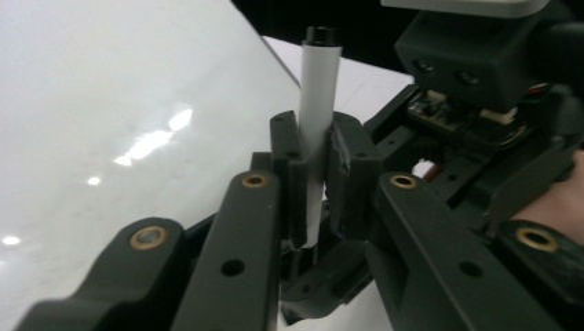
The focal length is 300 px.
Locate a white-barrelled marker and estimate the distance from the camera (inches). [317, 124], 4.0 inches
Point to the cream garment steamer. I can't tell, because I don't see any cream garment steamer.
